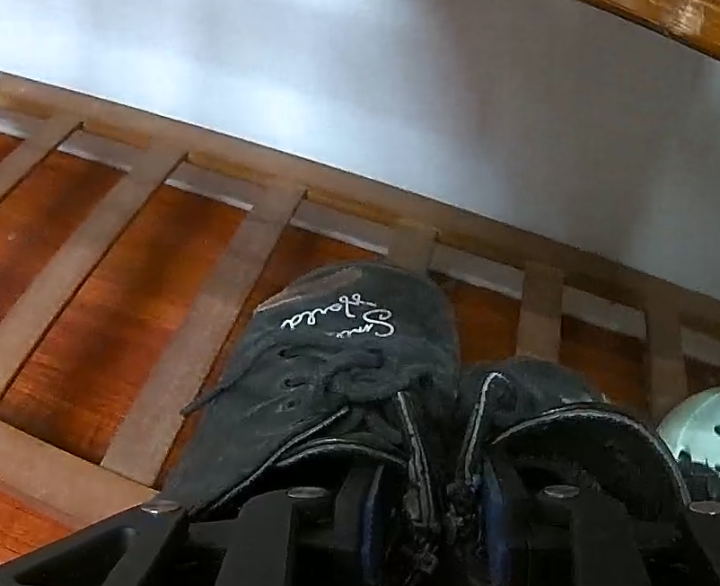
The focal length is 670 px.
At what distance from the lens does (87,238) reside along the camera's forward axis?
0.291 meters

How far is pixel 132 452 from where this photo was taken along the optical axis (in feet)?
0.731

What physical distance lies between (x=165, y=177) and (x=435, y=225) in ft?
0.465

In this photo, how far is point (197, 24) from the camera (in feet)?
1.074

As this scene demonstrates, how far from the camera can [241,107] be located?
1.163 feet

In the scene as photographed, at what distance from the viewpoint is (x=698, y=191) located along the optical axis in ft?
1.050

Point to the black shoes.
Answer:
[332, 370]

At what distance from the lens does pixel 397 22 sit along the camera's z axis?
0.998ft

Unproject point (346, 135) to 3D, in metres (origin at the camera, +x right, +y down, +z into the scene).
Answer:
(-0.008, -0.083, 0.351)

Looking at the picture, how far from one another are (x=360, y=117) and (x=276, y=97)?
0.152ft

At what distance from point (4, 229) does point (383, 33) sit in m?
0.237

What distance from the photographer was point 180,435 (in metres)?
0.238

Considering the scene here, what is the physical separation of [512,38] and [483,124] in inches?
1.92

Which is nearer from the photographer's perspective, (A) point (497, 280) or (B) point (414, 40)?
(B) point (414, 40)

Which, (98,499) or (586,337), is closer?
(98,499)

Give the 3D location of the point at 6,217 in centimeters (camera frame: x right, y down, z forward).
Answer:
(-21.0, -4.4, 35.6)

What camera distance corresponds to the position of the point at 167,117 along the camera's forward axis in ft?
1.191
